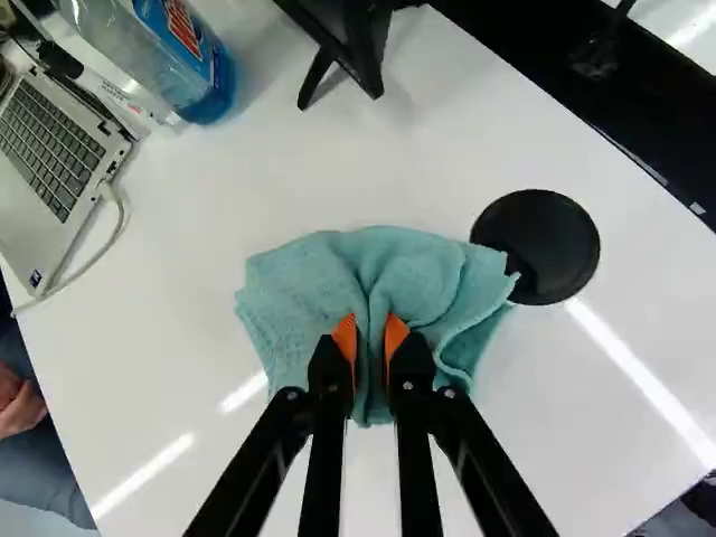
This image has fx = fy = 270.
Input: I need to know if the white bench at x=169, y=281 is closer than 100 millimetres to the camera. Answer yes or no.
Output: No
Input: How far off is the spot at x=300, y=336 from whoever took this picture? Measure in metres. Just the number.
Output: 0.197
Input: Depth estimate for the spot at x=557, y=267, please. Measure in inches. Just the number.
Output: 7.6
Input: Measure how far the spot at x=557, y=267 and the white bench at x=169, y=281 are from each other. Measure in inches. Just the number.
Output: 13.7
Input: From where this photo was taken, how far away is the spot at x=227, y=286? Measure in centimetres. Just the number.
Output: 25.3
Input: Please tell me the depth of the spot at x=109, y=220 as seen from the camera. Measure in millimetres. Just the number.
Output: 298
